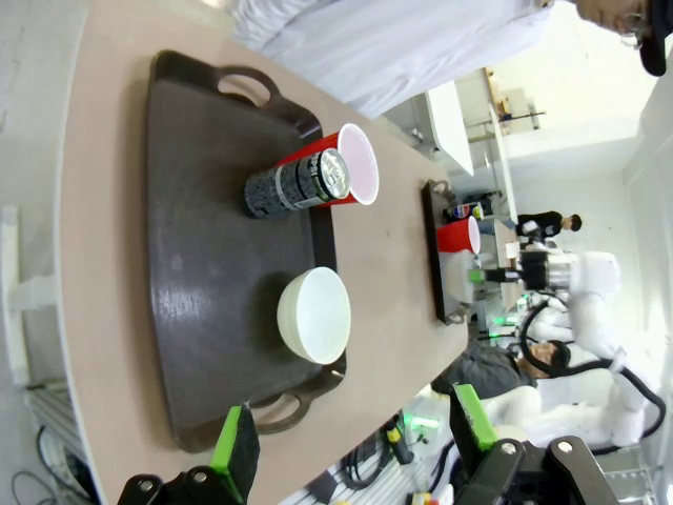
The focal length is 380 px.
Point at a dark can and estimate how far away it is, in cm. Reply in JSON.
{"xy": [317, 179], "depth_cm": 35.3}
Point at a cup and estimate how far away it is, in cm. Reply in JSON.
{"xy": [459, 236], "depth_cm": 99.4}
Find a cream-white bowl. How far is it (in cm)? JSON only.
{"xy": [313, 305], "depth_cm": 42.1}
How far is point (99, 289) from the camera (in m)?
0.265
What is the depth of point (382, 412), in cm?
65.2
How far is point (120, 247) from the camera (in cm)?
28.7
